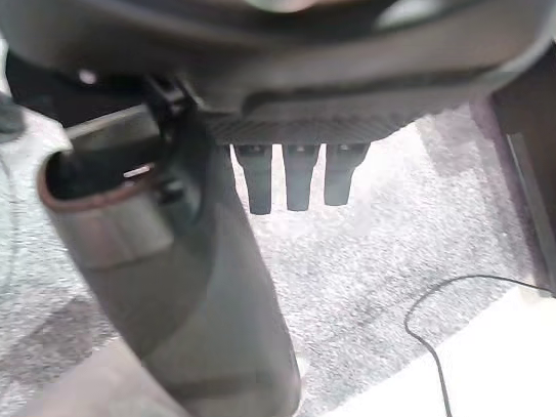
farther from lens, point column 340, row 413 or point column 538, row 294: point column 538, row 294
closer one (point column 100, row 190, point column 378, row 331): point column 100, row 190
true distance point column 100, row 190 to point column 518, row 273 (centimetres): 84.5
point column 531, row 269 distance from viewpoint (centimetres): 68.3
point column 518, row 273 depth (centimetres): 67.6
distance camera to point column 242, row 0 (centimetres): 4.3
